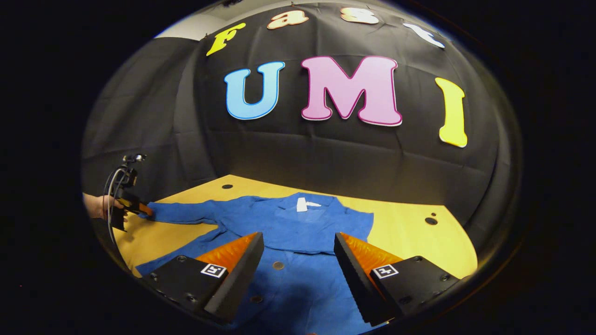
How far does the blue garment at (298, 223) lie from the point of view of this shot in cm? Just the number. 37.9
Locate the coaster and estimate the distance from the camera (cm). can't see any coaster
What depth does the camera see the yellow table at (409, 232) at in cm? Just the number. 30.0
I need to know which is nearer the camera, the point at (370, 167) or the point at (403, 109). point at (403, 109)
